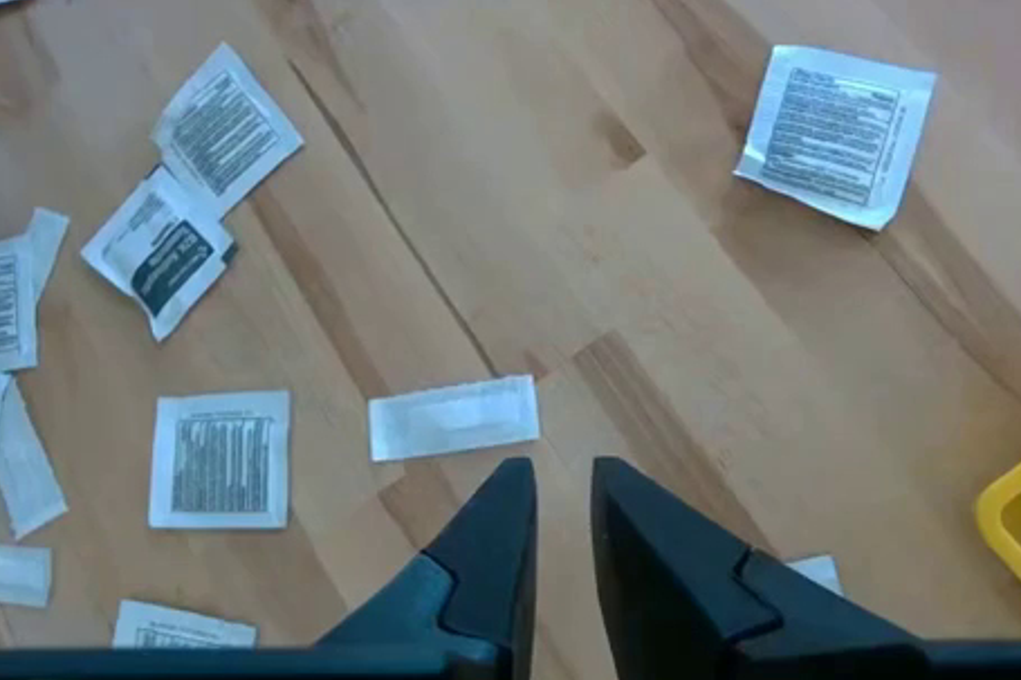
Edge to edge, the white printed packet near (842, 106) spans 2.0 inches.
In camera coordinates, the white printed packet near (842, 106) has a depth of 9.3 inches.
